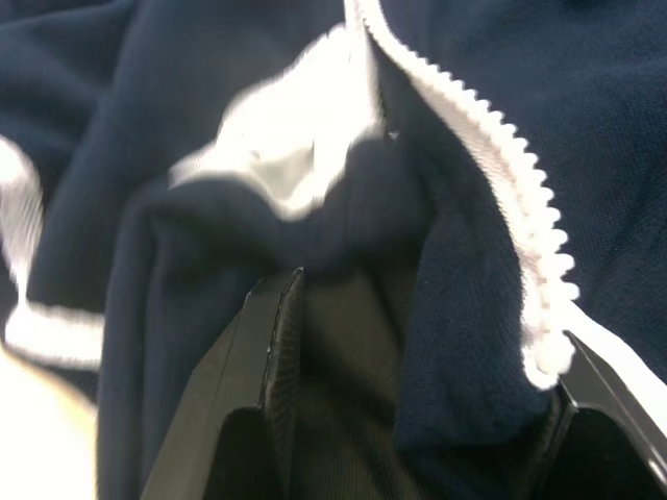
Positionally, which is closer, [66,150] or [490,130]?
[490,130]

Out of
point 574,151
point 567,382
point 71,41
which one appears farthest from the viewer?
point 71,41

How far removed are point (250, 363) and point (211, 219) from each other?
38mm

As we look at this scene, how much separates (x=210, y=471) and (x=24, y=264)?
7.8 cm

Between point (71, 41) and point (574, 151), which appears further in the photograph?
point (71, 41)

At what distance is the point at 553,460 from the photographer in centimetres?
6.0

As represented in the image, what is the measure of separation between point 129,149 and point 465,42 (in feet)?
0.300

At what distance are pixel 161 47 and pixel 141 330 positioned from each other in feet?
0.251

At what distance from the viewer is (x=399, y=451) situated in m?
0.072

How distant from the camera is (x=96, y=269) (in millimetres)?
95

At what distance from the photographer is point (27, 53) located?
4.42 inches

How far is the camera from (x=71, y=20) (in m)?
0.120

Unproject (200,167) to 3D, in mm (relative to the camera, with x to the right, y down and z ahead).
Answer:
(-32, -21, 100)

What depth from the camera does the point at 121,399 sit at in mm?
81

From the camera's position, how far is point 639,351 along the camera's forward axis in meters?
0.073

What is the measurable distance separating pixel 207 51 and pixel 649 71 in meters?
0.108

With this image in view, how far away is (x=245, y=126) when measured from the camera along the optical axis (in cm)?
11.3

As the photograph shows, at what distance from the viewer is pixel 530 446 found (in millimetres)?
61

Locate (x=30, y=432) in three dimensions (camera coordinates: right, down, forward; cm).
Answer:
(-7.5, 4.5, 10.0)

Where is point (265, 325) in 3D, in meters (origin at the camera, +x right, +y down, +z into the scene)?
(-0.012, 0.013, 0.075)

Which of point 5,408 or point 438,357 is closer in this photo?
point 438,357

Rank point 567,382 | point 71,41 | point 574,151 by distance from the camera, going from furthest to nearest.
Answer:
point 71,41 → point 574,151 → point 567,382
